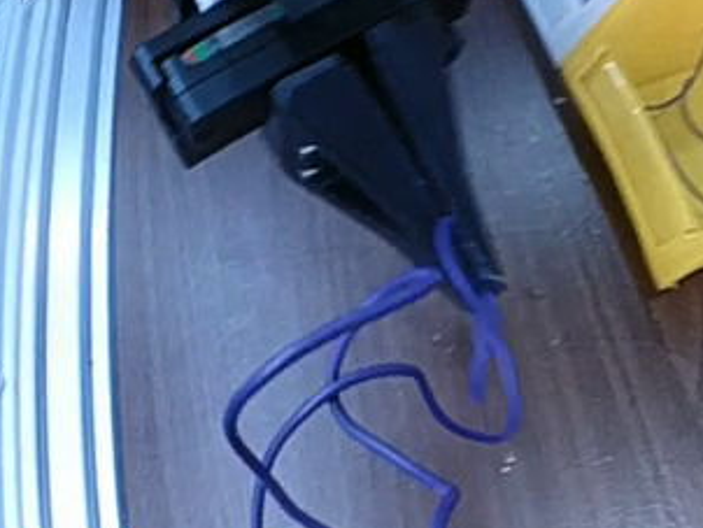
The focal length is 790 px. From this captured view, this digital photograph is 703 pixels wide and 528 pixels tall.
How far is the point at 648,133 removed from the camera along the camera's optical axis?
12.47 inches

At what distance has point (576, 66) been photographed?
34.7cm

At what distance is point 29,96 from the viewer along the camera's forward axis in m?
0.47

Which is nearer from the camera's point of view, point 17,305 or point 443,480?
point 443,480

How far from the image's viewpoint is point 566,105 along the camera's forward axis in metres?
0.38

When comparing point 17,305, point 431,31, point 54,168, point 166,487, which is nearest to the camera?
point 431,31

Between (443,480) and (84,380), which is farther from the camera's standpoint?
(84,380)

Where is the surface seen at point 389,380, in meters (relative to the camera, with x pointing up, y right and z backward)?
(-0.052, 0.017, -0.353)

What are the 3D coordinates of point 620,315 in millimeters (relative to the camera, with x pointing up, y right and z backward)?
(-23, 119, -338)

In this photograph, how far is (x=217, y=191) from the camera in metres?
0.41

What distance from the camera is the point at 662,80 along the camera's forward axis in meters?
0.37

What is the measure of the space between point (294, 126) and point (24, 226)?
29.1 cm

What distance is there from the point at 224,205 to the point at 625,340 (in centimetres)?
21.0

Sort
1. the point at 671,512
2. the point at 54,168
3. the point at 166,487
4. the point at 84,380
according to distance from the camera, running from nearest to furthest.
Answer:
the point at 671,512 < the point at 166,487 < the point at 84,380 < the point at 54,168

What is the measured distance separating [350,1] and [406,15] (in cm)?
1.5

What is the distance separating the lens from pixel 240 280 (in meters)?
0.39

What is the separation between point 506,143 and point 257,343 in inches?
6.12

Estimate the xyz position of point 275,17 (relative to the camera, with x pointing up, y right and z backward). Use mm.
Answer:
(64, -20, -198)

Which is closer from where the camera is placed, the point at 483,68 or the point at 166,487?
the point at 166,487

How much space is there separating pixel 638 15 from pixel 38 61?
36.9 centimetres

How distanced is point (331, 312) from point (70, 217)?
167 mm

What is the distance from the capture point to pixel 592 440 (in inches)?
12.65

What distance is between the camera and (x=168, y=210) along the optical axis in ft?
1.36
